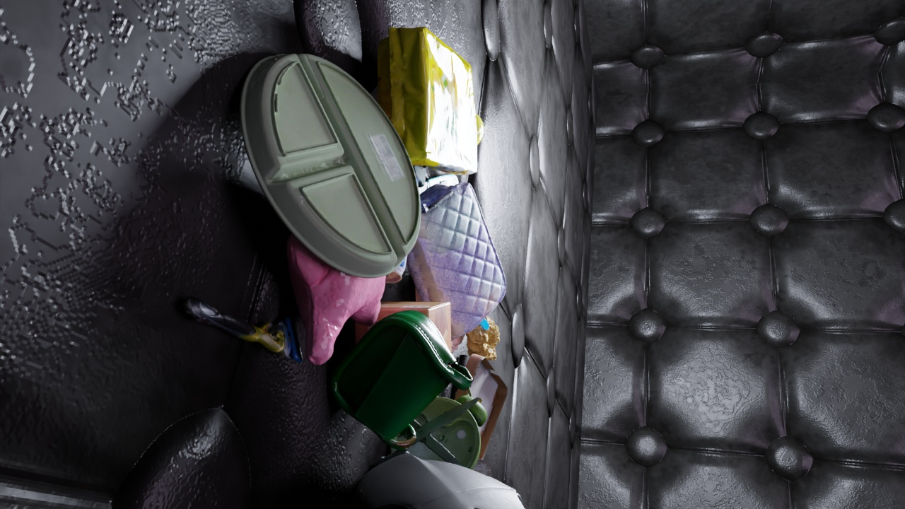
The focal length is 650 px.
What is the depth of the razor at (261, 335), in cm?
53.7
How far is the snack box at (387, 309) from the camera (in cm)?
77.0
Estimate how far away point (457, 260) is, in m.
0.857
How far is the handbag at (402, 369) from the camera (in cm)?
69.6
